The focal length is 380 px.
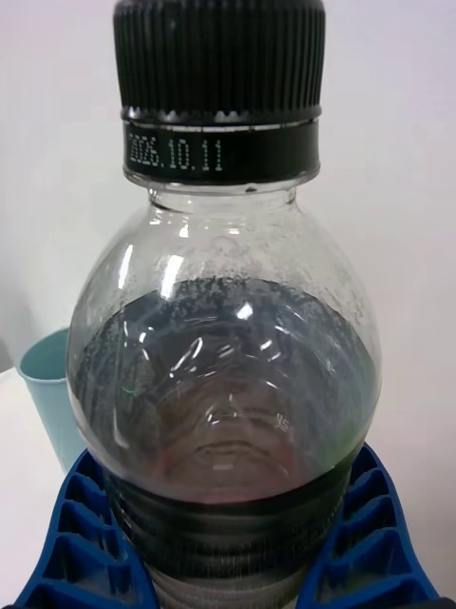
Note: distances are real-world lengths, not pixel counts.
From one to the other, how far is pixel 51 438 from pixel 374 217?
45.6 centimetres

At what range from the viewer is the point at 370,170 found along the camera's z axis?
0.257 m

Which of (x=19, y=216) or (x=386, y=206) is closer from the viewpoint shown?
(x=386, y=206)

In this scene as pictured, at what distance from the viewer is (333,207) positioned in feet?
0.937

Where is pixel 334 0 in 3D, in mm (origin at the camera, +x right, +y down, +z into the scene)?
(71, -195, 235)

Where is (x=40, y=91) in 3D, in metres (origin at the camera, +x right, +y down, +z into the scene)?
(-0.255, -0.299, 0.511)

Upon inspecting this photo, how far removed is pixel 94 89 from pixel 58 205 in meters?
0.224

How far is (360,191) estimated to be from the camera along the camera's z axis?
267 mm

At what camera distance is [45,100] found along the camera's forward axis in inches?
20.21

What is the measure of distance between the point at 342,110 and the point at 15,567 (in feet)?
1.946

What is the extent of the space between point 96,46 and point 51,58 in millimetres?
101

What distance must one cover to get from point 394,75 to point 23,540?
2.065ft

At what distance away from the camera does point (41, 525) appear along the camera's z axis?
1.629ft

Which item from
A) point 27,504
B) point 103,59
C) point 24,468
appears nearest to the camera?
point 103,59

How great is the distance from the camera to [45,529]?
0.491 meters

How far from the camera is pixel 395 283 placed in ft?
0.896

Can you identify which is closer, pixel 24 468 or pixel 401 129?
pixel 401 129

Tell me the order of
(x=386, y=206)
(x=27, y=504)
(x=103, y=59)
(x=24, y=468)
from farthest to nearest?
(x=24, y=468), (x=27, y=504), (x=103, y=59), (x=386, y=206)

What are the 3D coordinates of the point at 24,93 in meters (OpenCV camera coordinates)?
(-0.291, -0.311, 0.537)

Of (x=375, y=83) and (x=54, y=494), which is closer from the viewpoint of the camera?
(x=375, y=83)

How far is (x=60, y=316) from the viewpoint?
777 millimetres

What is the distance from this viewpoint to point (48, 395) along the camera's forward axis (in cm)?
42.3

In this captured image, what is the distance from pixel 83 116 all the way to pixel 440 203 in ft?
1.422
